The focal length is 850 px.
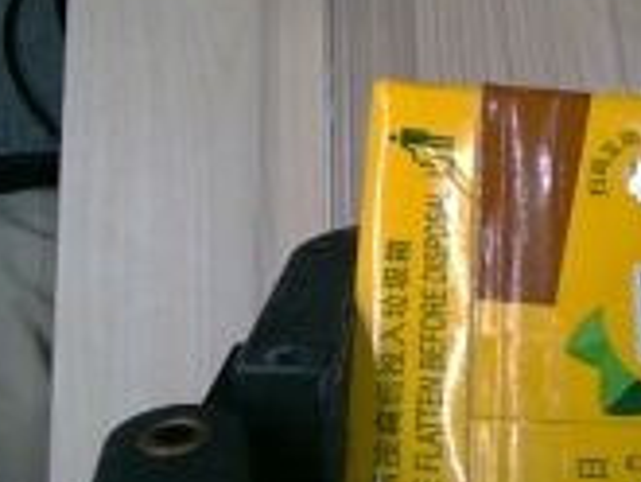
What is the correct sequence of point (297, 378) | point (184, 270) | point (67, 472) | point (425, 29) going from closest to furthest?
point (297, 378), point (67, 472), point (184, 270), point (425, 29)

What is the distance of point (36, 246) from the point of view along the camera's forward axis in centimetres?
44.7

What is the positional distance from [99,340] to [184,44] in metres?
0.13

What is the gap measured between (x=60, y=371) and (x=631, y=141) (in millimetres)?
293

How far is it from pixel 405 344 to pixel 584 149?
24mm

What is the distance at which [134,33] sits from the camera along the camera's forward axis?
1.252ft

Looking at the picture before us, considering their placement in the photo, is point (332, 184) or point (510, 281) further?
point (332, 184)

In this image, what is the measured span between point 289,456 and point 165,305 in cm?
27.6

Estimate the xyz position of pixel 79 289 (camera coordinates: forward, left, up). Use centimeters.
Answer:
(34.4, 9.2, -1.9)

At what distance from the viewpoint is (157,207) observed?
35.3cm

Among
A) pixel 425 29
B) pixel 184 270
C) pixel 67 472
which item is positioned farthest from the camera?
pixel 425 29

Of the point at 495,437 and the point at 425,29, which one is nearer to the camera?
the point at 495,437

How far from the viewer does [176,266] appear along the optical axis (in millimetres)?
344

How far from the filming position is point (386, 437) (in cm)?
7.4

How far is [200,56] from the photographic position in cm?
37.5

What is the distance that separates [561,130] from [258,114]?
29.4 centimetres

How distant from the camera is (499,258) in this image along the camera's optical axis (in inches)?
2.97

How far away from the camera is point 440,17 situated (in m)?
0.37

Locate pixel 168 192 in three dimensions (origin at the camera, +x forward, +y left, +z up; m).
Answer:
(0.355, 0.060, 0.020)

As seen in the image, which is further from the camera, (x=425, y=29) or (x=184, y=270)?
(x=425, y=29)

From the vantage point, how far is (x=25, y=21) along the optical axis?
115.7 cm

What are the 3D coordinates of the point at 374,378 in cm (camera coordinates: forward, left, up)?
(7.6, -0.5, -1.2)
